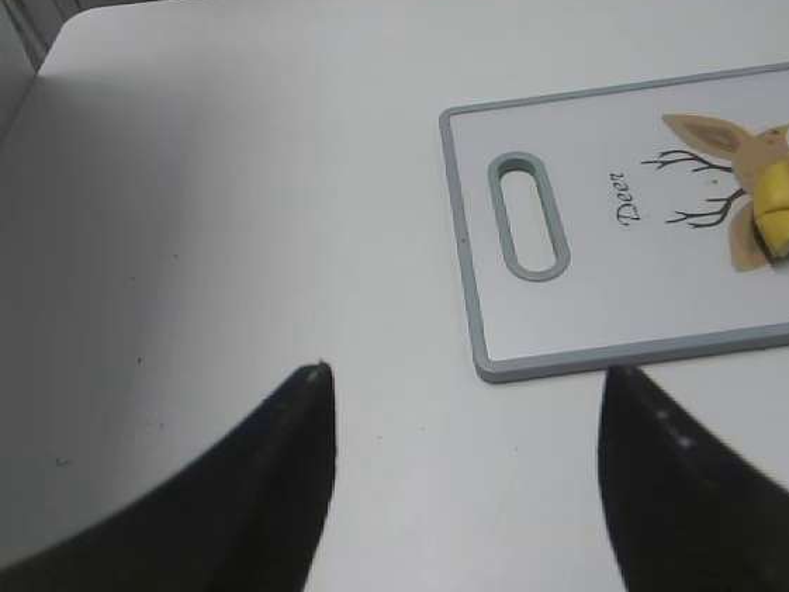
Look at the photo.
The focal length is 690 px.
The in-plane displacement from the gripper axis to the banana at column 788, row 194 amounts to 189 mm to the right and 48 mm down.
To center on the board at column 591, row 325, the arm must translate right.
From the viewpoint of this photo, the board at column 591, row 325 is 393 mm away.
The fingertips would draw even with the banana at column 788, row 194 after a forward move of 285 mm.
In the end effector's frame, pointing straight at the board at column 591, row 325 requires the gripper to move down.
